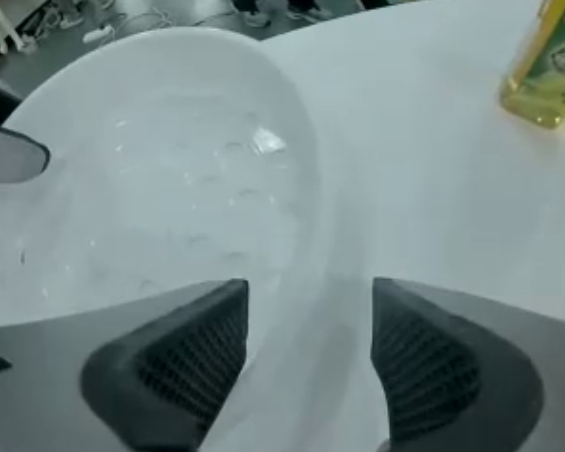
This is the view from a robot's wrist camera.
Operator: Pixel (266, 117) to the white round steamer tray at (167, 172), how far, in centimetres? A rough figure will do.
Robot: I'd say 6 centimetres.
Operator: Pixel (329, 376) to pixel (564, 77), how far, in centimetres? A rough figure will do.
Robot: I'd say 20 centimetres.
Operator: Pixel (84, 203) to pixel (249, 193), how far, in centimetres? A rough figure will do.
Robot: I'd say 10 centimetres.
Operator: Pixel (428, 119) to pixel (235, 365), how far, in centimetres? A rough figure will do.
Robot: I'd say 17 centimetres.
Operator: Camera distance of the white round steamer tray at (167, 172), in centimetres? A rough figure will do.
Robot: The white round steamer tray at (167, 172) sits about 15 centimetres away.
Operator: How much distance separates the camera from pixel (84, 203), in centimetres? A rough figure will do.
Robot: 16 centimetres, roughly.
